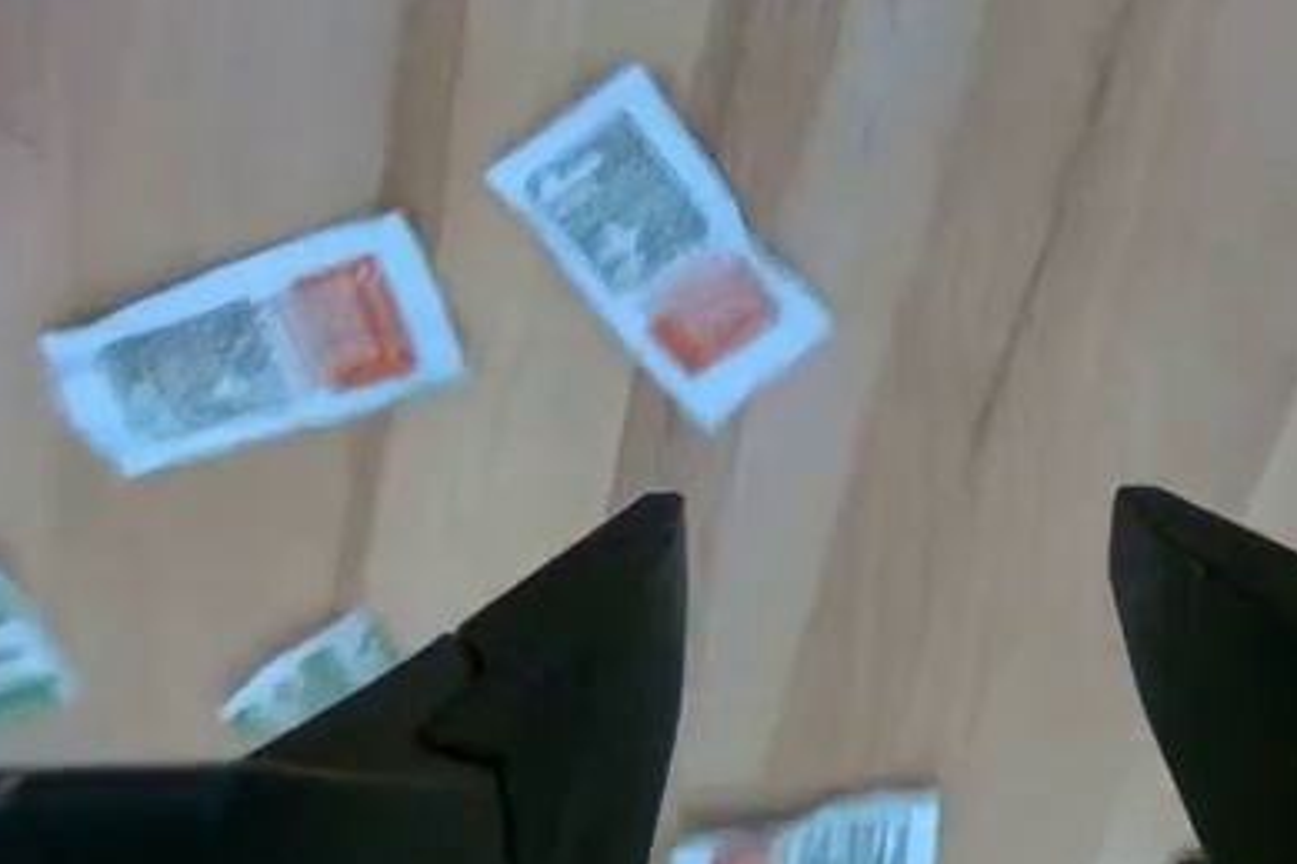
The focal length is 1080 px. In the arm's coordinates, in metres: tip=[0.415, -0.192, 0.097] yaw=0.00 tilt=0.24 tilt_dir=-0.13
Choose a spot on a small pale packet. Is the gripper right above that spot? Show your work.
Small pale packet: at (838, 862)
Where the gripper would land: (732, 263)
Offset right in the image ≈ 0.021 m
Offset up in the image ≈ -0.148 m
Image right, in the arm's axes = (cos(yaw), sin(yaw)) = (cos(0.00), sin(0.00)) = (1.000, 0.000)
Image up, in the arm's axes = (-sin(yaw), cos(yaw)) = (0.000, 1.000)
Move = offset right × image right + offset up × image up = 0.021 × (1.000, 0.000) + (-0.148) × (0.000, 1.000) = (0.021, -0.148) m
Target = tip + move = (0.415, -0.192) + (0.021, -0.148) = (0.436, -0.340) m
Distance to move = √(0.021² + (-0.148)²) = 0.149 m
Lined up (within 0.02 m)? 0.149 ≥ 0.02, so no
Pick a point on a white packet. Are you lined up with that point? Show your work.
White packet: at (618, 188)
Where the gripper would land: (732, 263)
Offset right in the image ≈ -0.019 m
Offset up in the image ≈ 0.014 m
Image right, in the arm's axes = (cos(yaw), sin(yaw)) = (cos(0.00), sin(0.00)) = (1.000, 0.000)
Image up, in the arm's axes = (-sin(yaw), cos(yaw)) = (0.000, 1.000)
Move = offset right × image right + offset up × image up = -0.019 × (1.000, 0.000) + 0.014 × (0.000, 1.000) = (-0.019, 0.014) m
Target = tip + move = (0.415, -0.192) + (-0.019, 0.014) = (0.396, -0.178) m
Distance to move = √((-0.019)² + 0.014²) = 0.024 m
Lined up (within 0.02 m)? 0.024 ≥ 0.02, so no
